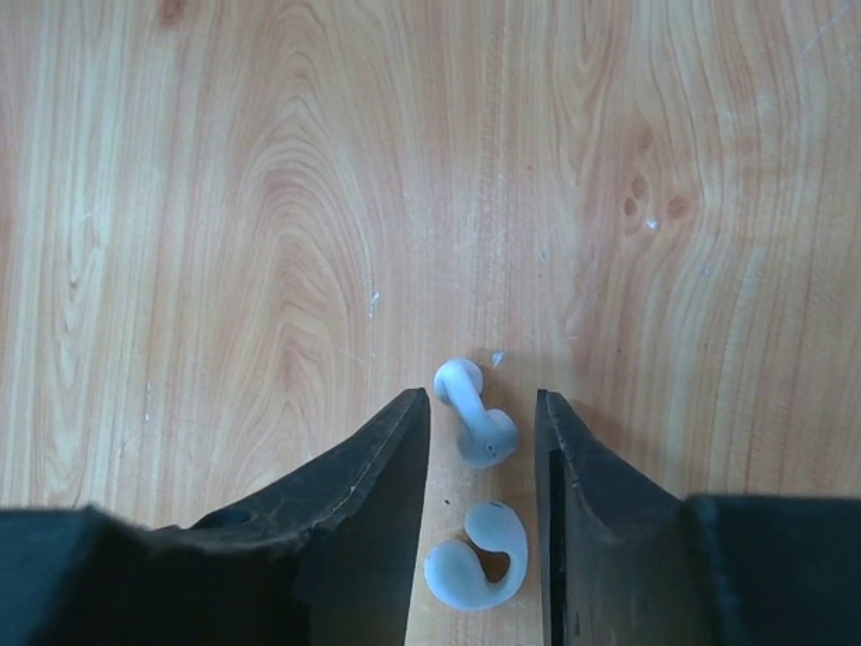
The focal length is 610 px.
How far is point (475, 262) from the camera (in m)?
0.16
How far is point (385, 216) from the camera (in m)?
0.17
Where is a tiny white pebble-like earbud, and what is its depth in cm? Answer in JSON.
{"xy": [494, 529], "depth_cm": 15.0}
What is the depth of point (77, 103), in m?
0.21
